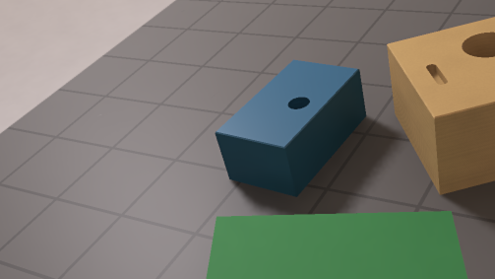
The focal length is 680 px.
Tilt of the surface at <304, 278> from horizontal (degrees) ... 8
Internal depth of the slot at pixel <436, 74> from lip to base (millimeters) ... 4
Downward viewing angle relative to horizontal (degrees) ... 33
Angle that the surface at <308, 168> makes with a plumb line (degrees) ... 0
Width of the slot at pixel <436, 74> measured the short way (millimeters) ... 5
